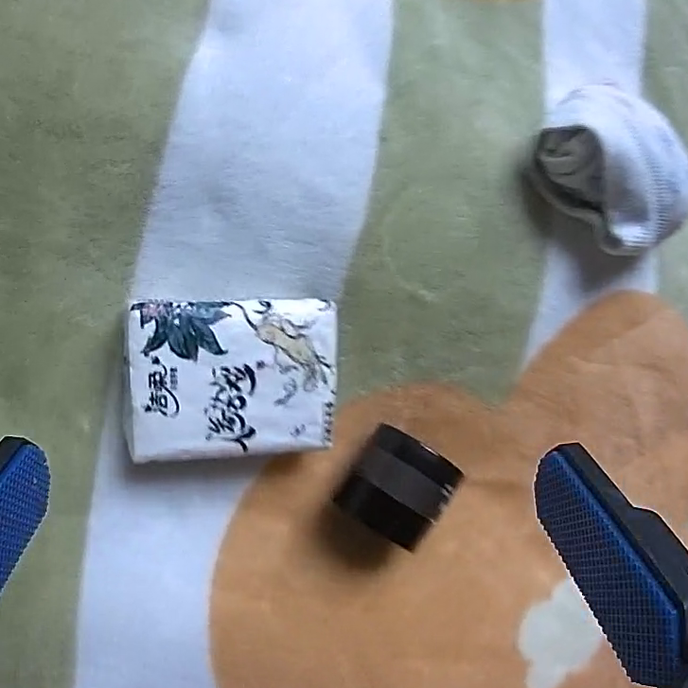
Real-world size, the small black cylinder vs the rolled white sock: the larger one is the rolled white sock.
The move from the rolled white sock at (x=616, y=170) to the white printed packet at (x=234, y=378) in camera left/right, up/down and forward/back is 5.4 inches to the left, 2.8 inches down and 0.7 inches back.
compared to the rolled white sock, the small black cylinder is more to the left in this shot.
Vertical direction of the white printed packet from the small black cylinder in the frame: up
